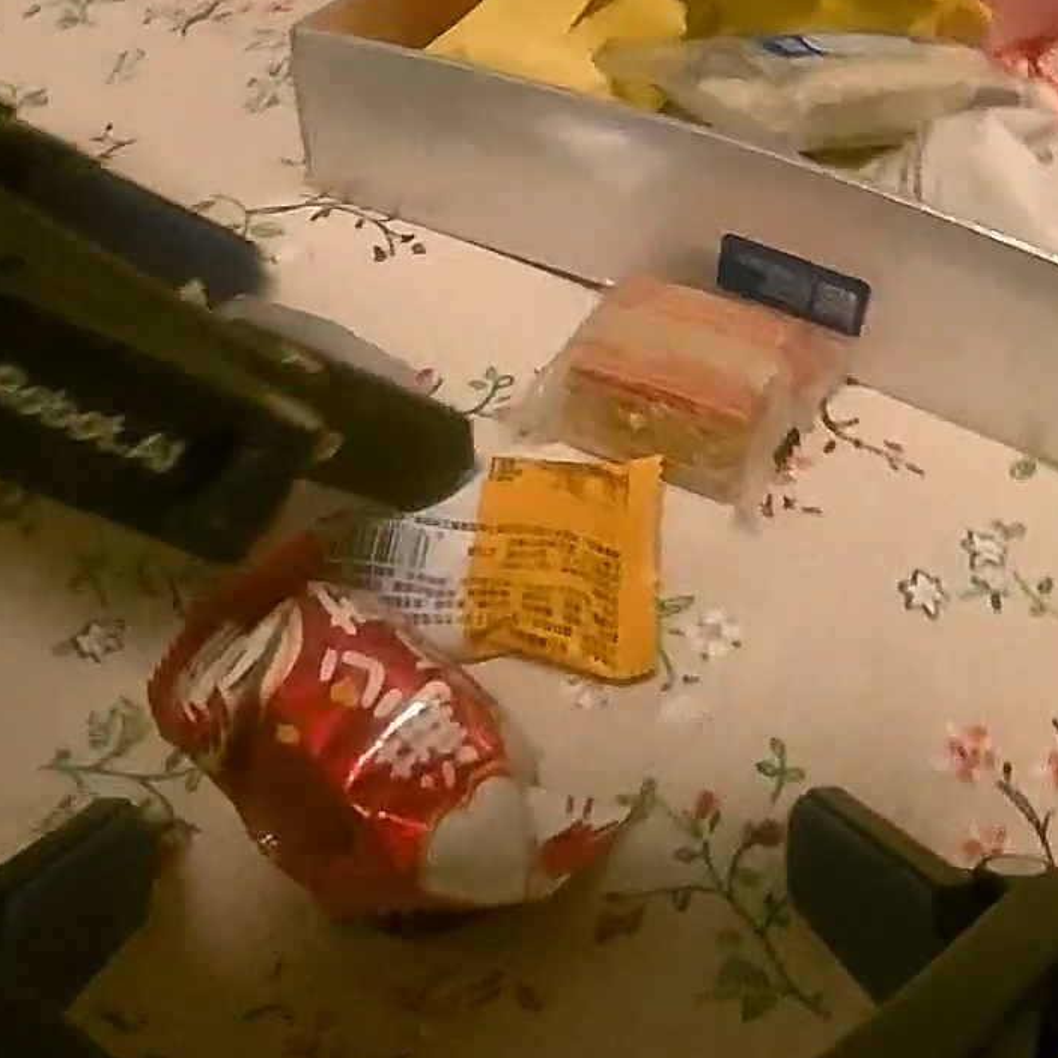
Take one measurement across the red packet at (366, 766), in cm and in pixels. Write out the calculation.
Actual span ≈ 3.6 cm
Edges: (275, 861), (462, 668)
Span in the image = sqrt((462 - 275)^2 + (861 - 668)^2) = 269 px
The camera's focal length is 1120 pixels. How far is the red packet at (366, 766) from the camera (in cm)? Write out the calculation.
Depth = focal length * actual span / span in the image = 1120 * 3.6 / 269 = 15.0 cm
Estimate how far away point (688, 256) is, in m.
0.23
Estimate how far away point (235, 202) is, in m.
0.27
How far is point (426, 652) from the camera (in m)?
0.15
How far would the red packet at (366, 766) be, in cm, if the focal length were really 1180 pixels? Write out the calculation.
Depth = focal length * actual span / span in the image = 1180 * 3.6 / 269 = 15.8 cm
